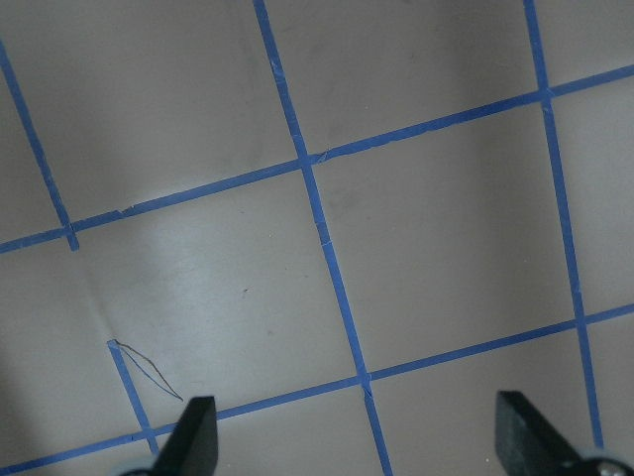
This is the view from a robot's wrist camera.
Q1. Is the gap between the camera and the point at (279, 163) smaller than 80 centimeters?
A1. yes

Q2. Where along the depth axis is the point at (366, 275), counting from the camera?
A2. 47.6 centimeters

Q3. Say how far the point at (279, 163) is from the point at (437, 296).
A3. 21.3 centimeters

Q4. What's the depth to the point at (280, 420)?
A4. 51.1 centimeters

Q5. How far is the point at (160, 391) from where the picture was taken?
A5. 50.1 centimeters

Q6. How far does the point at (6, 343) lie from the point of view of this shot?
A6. 48.7 centimeters

